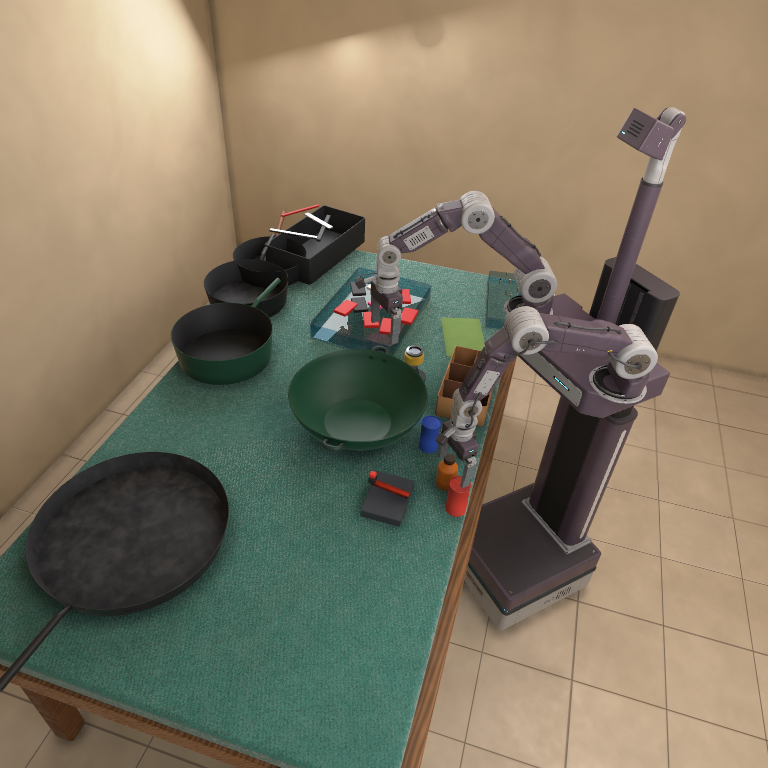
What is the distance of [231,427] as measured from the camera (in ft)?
6.863

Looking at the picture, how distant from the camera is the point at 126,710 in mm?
1449

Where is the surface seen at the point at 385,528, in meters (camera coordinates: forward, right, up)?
(1.813, 0.004, -0.413)

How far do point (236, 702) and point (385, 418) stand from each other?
0.991 m

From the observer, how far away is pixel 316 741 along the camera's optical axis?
4.519 feet

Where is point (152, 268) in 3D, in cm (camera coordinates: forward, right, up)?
(327.5, -119.5, 59.6)

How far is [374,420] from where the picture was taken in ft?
7.003

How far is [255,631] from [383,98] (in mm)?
2705

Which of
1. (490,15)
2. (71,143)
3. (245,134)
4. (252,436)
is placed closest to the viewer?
(252,436)

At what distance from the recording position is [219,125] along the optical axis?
3.587 meters

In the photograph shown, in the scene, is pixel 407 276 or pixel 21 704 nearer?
pixel 21 704

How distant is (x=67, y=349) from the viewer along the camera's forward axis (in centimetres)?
279.6

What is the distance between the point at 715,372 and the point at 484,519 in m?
1.993

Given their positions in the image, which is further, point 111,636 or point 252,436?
point 252,436

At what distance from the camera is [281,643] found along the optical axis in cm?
154.1

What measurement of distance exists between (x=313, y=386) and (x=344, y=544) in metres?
0.599

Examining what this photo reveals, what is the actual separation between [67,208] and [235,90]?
132.9 cm

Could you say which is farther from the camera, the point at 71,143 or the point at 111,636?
the point at 71,143

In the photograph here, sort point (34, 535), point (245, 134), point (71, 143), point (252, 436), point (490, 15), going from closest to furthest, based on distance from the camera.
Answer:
1. point (34, 535)
2. point (252, 436)
3. point (71, 143)
4. point (490, 15)
5. point (245, 134)

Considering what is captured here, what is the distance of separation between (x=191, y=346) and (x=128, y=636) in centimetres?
115.3

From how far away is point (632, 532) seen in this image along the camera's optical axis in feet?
8.969

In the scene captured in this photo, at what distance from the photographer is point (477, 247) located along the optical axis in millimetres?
3624

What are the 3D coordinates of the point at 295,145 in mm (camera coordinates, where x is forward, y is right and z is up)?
(3566, -497, 1341)
